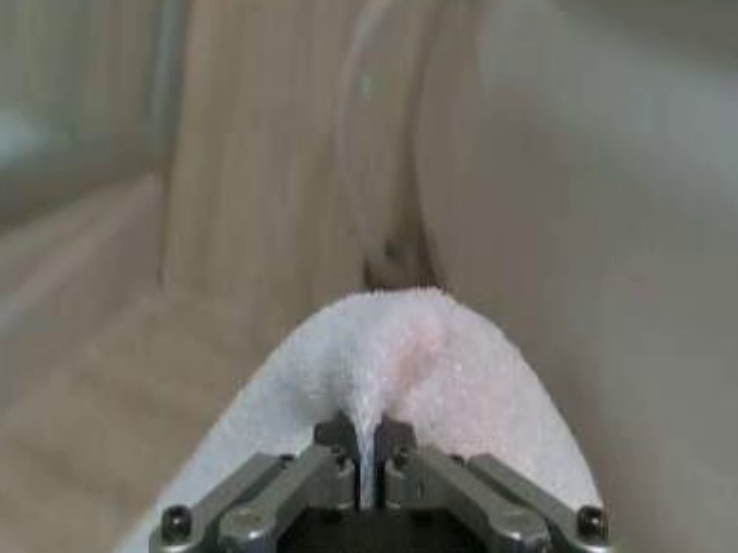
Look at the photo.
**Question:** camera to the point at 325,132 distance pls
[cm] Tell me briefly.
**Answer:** The distance between the lens and the point at 325,132 is 82.8 centimetres.

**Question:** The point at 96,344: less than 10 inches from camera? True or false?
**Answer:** False

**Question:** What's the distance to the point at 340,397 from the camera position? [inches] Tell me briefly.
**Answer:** Along the camera's viewing axis, the point at 340,397 is 7.9 inches out.

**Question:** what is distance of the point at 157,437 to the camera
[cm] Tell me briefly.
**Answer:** The point at 157,437 is at a depth of 64.4 centimetres.

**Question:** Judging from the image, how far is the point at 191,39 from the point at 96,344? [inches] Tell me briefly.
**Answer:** The distance of the point at 191,39 from the point at 96,344 is about 13.0 inches.

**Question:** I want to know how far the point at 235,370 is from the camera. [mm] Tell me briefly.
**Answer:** The distance from the camera to the point at 235,370 is 787 millimetres.

